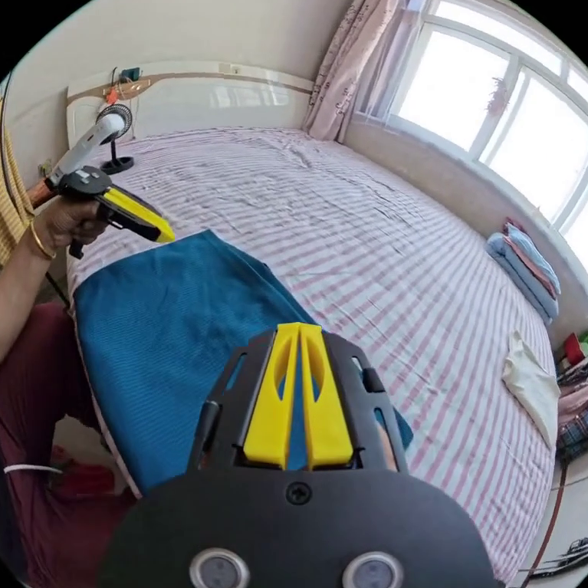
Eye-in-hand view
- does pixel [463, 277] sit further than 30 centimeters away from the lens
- Yes.
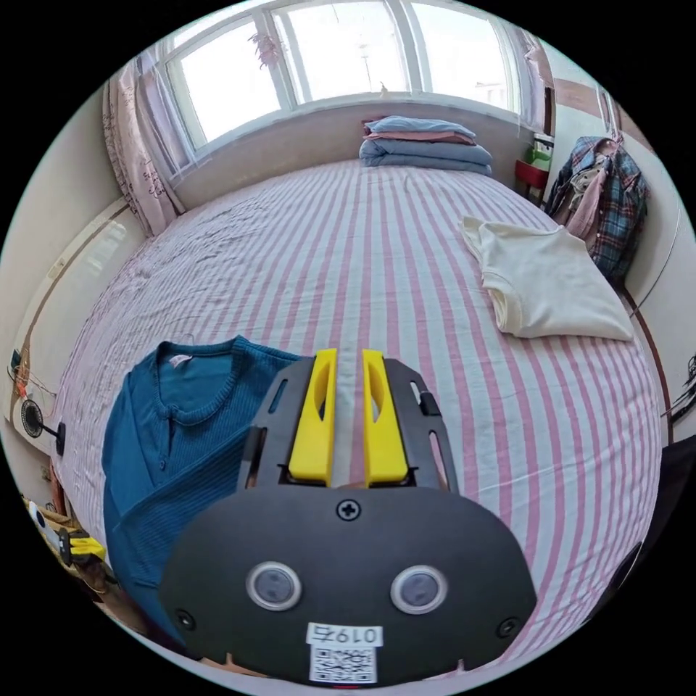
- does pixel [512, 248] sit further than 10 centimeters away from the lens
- Yes.
